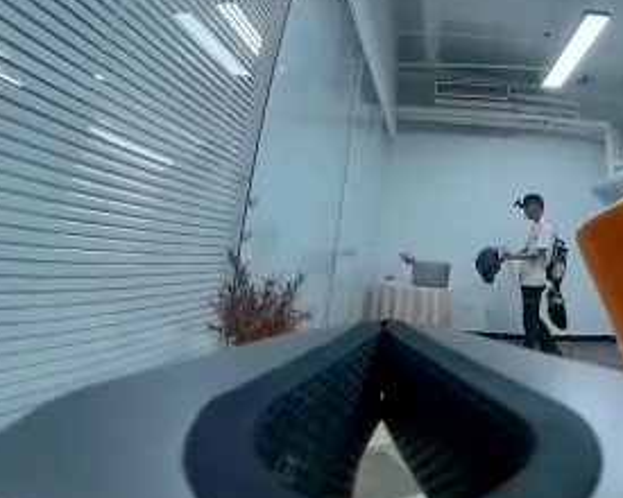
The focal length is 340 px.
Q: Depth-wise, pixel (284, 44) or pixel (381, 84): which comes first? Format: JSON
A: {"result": "pixel (284, 44)"}
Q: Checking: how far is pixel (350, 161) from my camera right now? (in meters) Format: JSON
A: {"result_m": 2.1}
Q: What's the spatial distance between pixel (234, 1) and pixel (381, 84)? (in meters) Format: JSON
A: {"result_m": 2.3}
